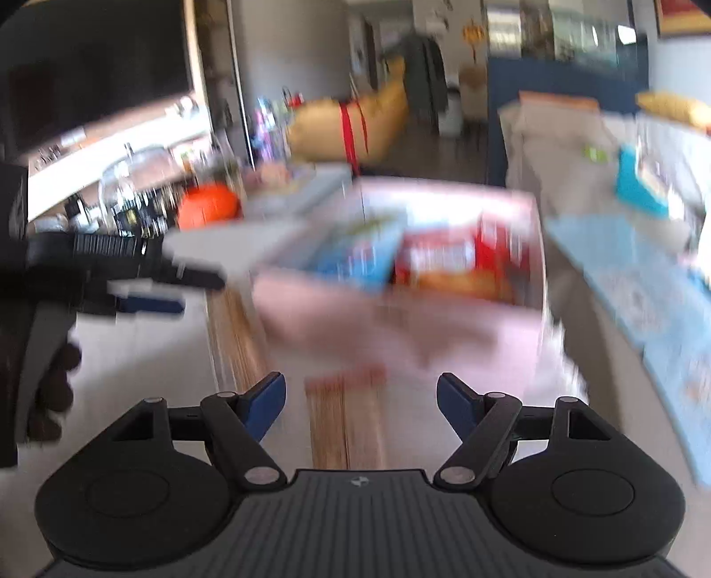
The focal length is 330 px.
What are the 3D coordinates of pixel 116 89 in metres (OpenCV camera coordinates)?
(-1.527, -1.329, 1.323)

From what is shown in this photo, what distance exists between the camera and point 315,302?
0.214 meters

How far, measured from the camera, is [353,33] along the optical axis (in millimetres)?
4089

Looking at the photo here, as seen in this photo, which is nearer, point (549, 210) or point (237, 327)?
point (237, 327)

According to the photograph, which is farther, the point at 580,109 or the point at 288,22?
the point at 288,22

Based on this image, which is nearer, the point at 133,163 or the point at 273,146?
the point at 133,163

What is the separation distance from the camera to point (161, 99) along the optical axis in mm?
1671

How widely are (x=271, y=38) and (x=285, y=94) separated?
27.94 inches

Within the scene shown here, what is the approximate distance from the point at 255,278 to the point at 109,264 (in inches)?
4.16

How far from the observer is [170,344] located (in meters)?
0.273

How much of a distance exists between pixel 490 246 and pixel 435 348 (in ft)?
0.438

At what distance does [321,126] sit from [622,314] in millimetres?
1685

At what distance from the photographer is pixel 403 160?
2.679 m

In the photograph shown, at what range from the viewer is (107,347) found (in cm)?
27.6

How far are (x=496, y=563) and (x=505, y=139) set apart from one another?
6.075 ft

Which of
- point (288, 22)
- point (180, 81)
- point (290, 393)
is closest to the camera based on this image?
point (290, 393)

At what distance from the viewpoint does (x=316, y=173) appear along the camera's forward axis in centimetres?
111.4

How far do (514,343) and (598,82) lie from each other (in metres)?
1.850

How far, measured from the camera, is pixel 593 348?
1.234 ft

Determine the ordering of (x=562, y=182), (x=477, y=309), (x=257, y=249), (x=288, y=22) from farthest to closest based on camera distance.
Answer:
(x=288, y=22)
(x=562, y=182)
(x=257, y=249)
(x=477, y=309)

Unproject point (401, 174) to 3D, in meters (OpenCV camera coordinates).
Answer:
(0.307, -0.944, 2.341)

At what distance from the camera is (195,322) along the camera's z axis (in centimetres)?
29.6

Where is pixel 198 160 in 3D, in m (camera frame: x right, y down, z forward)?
(-0.401, -0.350, 0.705)
